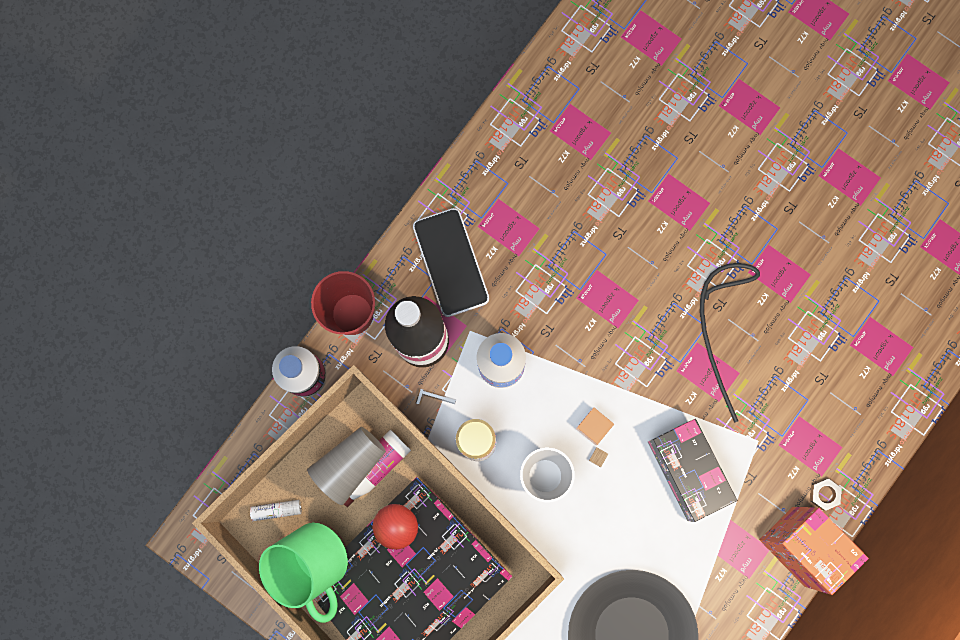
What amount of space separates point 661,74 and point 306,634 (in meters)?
0.945

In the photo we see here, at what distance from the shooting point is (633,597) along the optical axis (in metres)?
1.884

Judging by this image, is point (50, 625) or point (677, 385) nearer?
point (677, 385)

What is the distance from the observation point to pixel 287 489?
1.914 m

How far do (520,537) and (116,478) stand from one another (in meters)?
1.344

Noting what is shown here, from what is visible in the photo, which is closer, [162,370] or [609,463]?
[609,463]

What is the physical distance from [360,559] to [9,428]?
1335mm

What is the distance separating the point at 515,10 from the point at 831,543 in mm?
1610

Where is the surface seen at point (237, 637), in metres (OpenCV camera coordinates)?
(-0.503, 0.659, 2.798)

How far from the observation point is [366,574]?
1.814 meters

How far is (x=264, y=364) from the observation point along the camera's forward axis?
2.871 m

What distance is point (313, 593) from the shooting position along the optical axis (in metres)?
1.746

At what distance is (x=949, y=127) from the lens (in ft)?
6.455

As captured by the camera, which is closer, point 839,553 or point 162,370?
point 839,553

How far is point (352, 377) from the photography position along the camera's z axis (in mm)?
1837

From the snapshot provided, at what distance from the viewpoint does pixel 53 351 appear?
2884mm

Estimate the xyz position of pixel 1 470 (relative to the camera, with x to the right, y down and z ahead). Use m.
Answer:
(-1.013, 0.319, 2.853)
